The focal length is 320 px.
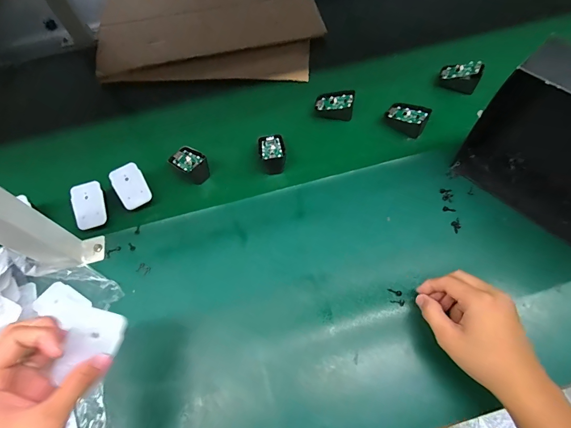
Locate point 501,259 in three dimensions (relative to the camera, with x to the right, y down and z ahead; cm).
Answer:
(28.8, 6.1, 42.9)

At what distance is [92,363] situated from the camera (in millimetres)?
279

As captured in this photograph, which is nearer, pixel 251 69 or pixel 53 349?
pixel 53 349

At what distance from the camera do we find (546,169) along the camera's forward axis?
465 millimetres

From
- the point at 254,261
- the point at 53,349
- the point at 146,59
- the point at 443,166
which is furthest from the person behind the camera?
the point at 146,59

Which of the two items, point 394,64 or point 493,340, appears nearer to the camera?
point 493,340

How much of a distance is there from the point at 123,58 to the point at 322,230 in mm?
553

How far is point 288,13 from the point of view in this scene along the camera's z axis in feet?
2.335

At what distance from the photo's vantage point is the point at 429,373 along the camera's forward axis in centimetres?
36.8

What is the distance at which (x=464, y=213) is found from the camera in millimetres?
467

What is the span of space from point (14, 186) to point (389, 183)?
59.0 cm

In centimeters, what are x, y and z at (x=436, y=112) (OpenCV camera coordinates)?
(26.7, -18.0, 57.1)

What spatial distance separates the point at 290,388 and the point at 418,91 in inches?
21.40

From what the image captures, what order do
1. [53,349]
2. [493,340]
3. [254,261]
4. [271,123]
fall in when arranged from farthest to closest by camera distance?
[271,123]
[254,261]
[493,340]
[53,349]

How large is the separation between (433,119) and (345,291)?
13.88 inches

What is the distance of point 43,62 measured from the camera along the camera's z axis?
735mm

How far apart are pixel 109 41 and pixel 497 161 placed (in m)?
0.765

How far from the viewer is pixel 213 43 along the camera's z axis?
2.259 ft

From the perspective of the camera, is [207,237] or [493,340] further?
[207,237]

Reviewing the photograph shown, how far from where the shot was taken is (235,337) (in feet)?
1.394

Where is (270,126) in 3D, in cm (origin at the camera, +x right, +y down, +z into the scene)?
(-2.8, -16.2, 59.4)

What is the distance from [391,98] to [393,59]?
0.347ft

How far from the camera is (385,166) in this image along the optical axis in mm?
505
